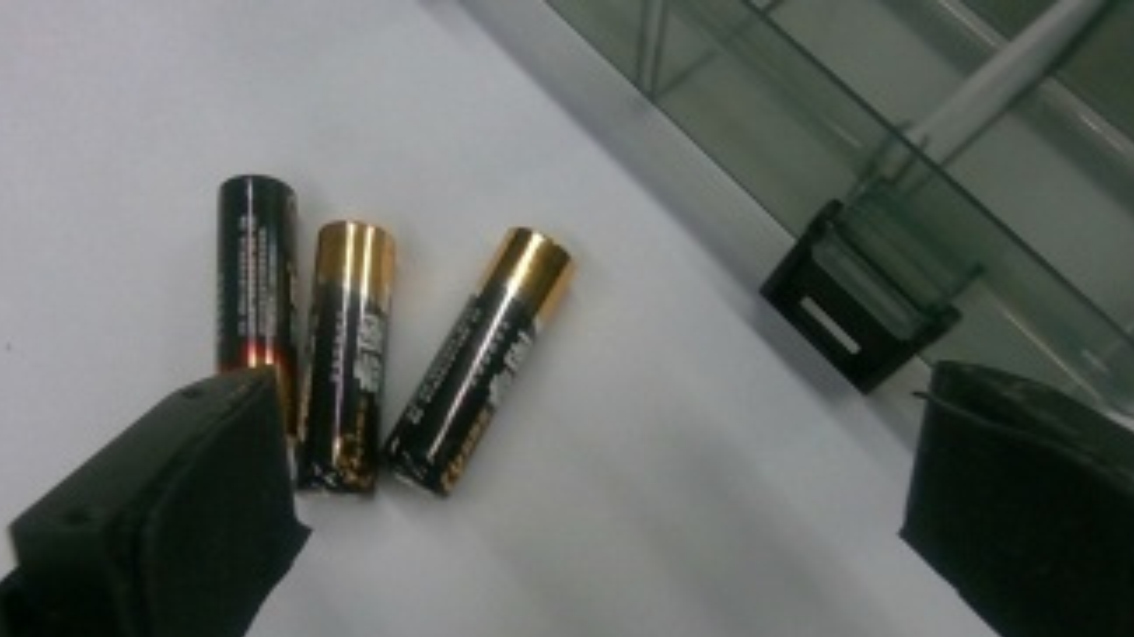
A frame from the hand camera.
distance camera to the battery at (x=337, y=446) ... 0.128 meters
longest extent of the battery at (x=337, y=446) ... 0.048 meters
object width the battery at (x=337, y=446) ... 0.014 meters
